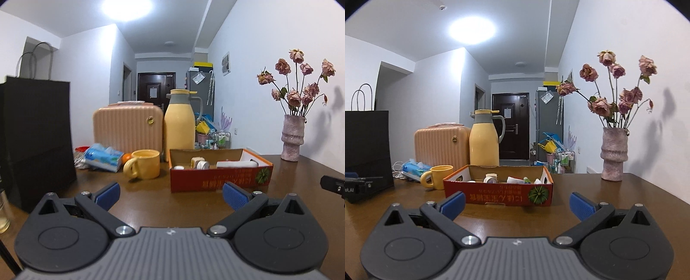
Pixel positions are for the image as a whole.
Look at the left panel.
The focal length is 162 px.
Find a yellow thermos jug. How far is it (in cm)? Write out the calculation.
Pixel: (180, 126)
Edge pixels: (180, 148), (186, 89)
Size in the image = √((186 − 180)² + (148 − 89)²) = 59 px
Real size ≈ 25.1 cm
Depth = focal length × real size ÷ size in the image = 162 × 25.1 ÷ 59 = 68.9 cm
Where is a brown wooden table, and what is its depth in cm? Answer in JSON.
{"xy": [172, 206], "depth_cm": 36.4}
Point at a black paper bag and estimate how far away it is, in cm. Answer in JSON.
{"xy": [36, 133], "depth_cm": 29.9}
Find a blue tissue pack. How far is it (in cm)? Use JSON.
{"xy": [103, 158], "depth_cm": 54.0}
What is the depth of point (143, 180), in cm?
50.2
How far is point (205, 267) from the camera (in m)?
0.039
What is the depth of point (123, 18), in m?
2.216
